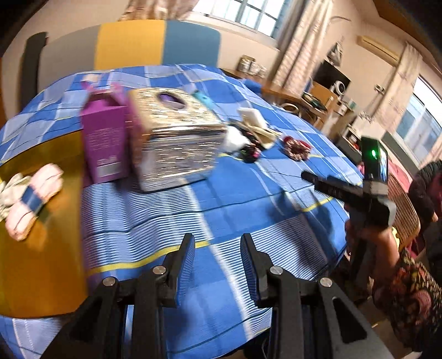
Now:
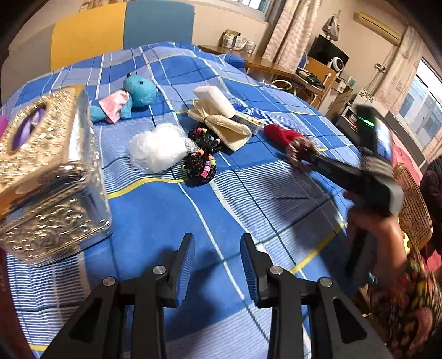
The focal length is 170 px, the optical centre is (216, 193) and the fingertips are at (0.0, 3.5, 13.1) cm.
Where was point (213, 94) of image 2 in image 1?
[256, 114]
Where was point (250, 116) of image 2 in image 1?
[272, 130]
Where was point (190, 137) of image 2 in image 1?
[245, 136]
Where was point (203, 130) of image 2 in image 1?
[250, 134]
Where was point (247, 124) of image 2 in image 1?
[273, 134]
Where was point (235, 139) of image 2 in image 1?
[266, 142]
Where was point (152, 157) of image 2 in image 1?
[227, 142]
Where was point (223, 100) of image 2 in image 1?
[261, 118]
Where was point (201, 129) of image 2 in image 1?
[249, 133]
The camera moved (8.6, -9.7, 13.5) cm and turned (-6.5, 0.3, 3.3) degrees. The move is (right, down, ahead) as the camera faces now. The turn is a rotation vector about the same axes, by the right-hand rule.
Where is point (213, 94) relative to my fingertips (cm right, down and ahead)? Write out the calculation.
Match in image 1: (256, 114)
Lens distortion: too large to triangulate
Depth ≈ 22.2 cm
Right of the camera ≈ -0.5 cm
Down from the camera ≈ -14.6 cm
Offset = (right, down, depth) - fingertips = (-0.5, -14.6, 22.2) - (0.0, 3.5, 13.1) = (-0.5, -18.1, 9.1) cm
Would the fingertips close on that exact spot? no
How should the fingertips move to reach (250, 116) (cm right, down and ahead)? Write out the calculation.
Match in image 1: (272, 130)
Lens distortion: too large to triangulate
Depth ≈ 28.9 cm
Right of the camera ≈ 6.2 cm
Down from the camera ≈ -14.3 cm
Offset = (right, down, depth) - fingertips = (6.2, -14.3, 28.9) - (0.0, 3.5, 13.1) = (6.2, -17.8, 15.8) cm
Would the fingertips close on that exact spot? no
